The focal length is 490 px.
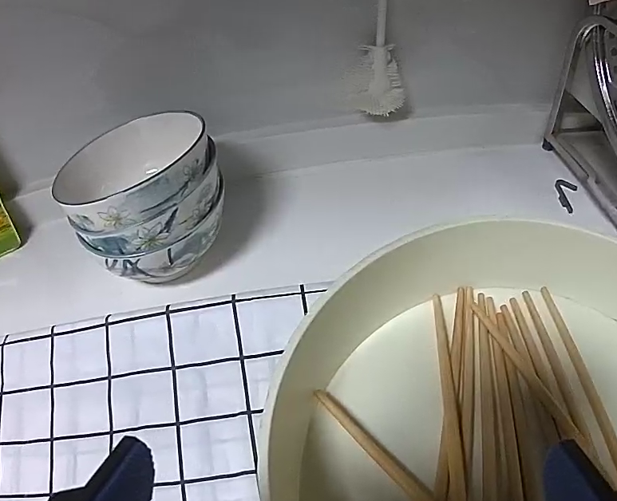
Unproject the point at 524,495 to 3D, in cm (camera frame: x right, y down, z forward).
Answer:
(11.3, 12.8, 21.6)

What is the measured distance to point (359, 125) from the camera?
0.44 meters

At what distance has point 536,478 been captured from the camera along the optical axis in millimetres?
224

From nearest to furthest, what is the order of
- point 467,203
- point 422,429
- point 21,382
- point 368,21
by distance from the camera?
point 422,429 → point 21,382 → point 368,21 → point 467,203

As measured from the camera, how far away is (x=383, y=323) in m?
0.30

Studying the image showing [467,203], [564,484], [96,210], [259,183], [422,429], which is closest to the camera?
[564,484]

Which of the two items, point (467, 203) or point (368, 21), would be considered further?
point (467, 203)

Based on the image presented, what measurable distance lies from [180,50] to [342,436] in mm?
314

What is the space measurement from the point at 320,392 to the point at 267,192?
0.733 feet

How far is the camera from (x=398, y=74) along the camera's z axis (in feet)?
1.32

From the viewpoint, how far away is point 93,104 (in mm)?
380

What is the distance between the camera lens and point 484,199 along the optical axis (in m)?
0.42

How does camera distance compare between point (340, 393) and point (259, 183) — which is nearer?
point (340, 393)

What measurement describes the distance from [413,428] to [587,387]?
0.376ft

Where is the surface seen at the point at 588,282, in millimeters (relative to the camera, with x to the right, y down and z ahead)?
(188, 18, 290)

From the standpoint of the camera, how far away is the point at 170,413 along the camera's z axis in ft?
0.96

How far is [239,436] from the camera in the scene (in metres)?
0.28

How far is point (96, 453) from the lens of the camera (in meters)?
0.28

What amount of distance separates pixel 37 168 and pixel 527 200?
0.46 metres

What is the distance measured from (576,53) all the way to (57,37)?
1.485 ft

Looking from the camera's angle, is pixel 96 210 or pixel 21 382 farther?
pixel 21 382

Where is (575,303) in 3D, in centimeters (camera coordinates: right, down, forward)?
(18.4, 3.3, 30.1)

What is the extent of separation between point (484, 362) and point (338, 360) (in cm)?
8.9
